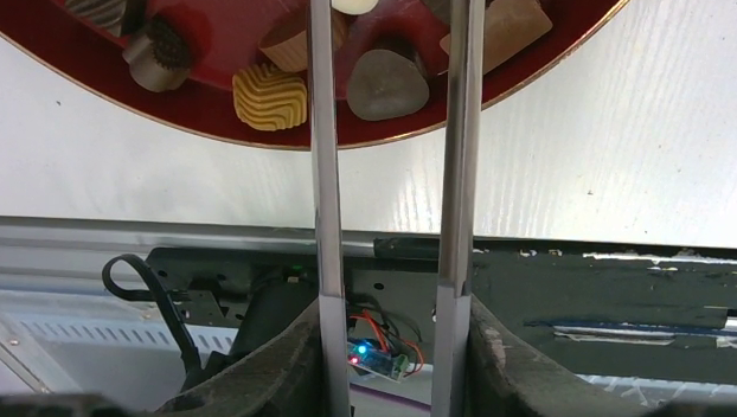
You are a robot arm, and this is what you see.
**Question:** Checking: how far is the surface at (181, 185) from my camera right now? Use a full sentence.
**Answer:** The z-distance from the camera to the surface at (181, 185) is 29.5 centimetres.

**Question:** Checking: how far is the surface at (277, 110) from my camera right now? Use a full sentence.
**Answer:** The z-distance from the camera to the surface at (277, 110) is 21.5 centimetres.

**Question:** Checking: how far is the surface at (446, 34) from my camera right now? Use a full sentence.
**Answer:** The z-distance from the camera to the surface at (446, 34) is 20.4 centimetres.

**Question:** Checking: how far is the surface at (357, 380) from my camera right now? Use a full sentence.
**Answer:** The z-distance from the camera to the surface at (357, 380) is 38.5 centimetres.

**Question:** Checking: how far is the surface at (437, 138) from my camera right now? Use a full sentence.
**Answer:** The z-distance from the camera to the surface at (437, 138) is 24.4 centimetres.

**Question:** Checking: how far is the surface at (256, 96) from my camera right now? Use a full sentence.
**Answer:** The z-distance from the camera to the surface at (256, 96) is 21.0 centimetres.

